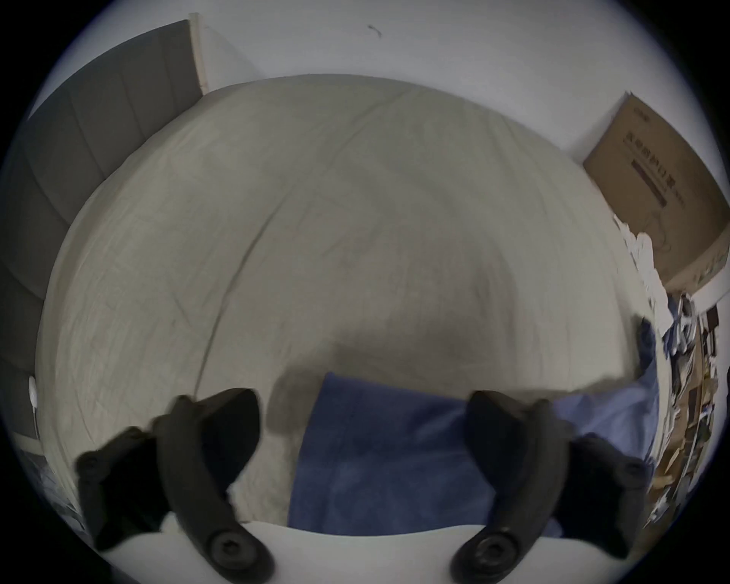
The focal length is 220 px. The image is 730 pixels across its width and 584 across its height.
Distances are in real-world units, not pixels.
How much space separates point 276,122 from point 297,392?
0.33 metres

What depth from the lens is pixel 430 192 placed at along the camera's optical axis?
0.595 ft

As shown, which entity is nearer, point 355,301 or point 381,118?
point 355,301

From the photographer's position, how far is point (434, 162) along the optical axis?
0.21m

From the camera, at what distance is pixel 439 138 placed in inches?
9.45

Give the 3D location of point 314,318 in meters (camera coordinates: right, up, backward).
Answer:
(-0.030, -0.015, -0.124)

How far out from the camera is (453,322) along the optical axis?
13.1cm

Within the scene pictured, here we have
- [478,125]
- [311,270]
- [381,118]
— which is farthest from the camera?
[478,125]

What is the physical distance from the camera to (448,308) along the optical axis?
0.14 metres

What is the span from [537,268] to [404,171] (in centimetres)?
16.0

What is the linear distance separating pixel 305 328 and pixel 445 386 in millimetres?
89

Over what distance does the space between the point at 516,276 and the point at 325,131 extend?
0.870 ft

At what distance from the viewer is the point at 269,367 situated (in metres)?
0.11

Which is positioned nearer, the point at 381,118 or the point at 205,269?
the point at 205,269

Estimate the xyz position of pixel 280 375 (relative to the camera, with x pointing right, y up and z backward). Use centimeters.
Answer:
(-4.7, -4.6, -10.9)

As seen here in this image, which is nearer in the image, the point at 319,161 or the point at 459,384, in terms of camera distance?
the point at 459,384

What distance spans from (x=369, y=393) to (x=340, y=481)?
0.05 metres

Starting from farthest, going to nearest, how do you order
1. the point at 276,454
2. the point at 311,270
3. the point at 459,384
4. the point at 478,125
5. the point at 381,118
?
the point at 478,125
the point at 381,118
the point at 311,270
the point at 459,384
the point at 276,454

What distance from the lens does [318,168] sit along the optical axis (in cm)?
18.2

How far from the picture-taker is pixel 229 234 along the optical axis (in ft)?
0.47

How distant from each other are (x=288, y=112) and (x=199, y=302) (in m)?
0.32

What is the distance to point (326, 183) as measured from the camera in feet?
0.57

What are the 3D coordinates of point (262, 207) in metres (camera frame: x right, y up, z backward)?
(-0.085, 0.070, -0.156)
